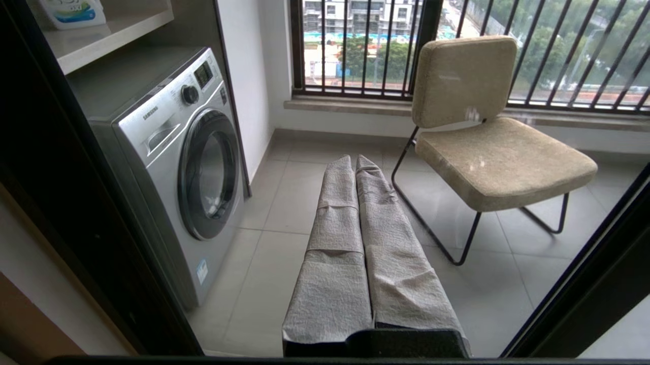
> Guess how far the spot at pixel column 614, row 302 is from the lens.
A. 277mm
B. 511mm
B
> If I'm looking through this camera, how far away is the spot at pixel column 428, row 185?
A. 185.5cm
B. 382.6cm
A
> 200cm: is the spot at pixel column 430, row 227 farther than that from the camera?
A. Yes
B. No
B
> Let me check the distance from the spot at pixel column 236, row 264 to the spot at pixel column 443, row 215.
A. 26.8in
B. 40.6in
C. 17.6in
B
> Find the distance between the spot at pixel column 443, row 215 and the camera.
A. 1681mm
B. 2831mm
A
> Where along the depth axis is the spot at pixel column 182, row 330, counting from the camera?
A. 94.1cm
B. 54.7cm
A
